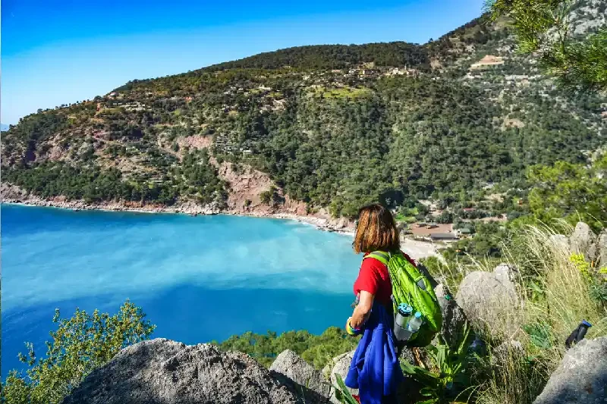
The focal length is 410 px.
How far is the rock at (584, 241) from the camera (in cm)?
293.0
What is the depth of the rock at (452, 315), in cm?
216.2
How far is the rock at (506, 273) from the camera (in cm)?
265.0
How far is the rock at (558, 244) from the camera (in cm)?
251.2
